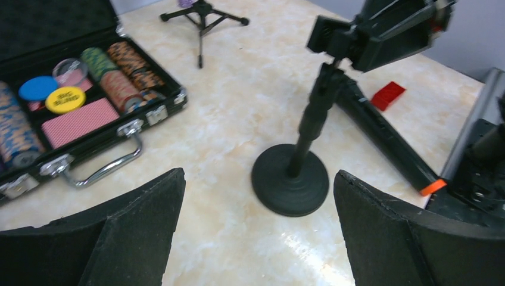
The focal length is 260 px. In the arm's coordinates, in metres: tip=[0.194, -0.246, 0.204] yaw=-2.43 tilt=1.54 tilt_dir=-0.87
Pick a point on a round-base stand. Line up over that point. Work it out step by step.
Round-base stand: pixel (290, 179)
Spot straight below the gripper: (244, 262)
Gap right in the image ≈ 0.059 m
Gap up in the image ≈ 0.100 m
Image right, in the arm's axes = (cos(yaw), sin(yaw)) = (cos(-2.43), sin(-2.43)) = (-0.757, -0.653)
Image up, in the arm's axes = (-sin(yaw), cos(yaw)) = (0.653, -0.757)
Move = gap right * image right + gap up * image up = 0.059 * (-0.757, -0.653) + 0.100 * (0.653, -0.757) = (0.021, -0.114) m
Target = tip + move = (0.194, -0.246) + (0.021, -0.114) = (0.215, -0.360) m
Length of the move = sqrt(0.021^2 + (-0.114)^2) = 0.116 m
Lined up before the move (within 0.02 m)? 0.116 >= 0.02, so no
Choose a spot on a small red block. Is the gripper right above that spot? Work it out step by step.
Small red block: pixel (389, 96)
Spot straight below the gripper: (244, 262)
Gap right in the image ≈ 0.254 m
Gap up in the image ≈ 0.278 m
Image right, in the arm's axes = (cos(yaw), sin(yaw)) = (cos(-2.43), sin(-2.43)) = (-0.757, -0.653)
Image up, in the arm's axes = (-sin(yaw), cos(yaw)) = (0.653, -0.757)
Move = gap right * image right + gap up * image up = 0.254 * (-0.757, -0.653) + 0.278 * (0.653, -0.757) = (-0.011, -0.376) m
Target = tip + move = (0.194, -0.246) + (-0.011, -0.376) = (0.183, -0.622) m
Length of the move = sqrt((-0.011)^2 + (-0.376)^2) = 0.376 m
Lined up (within 0.02 m)? 0.376 >= 0.02, so no
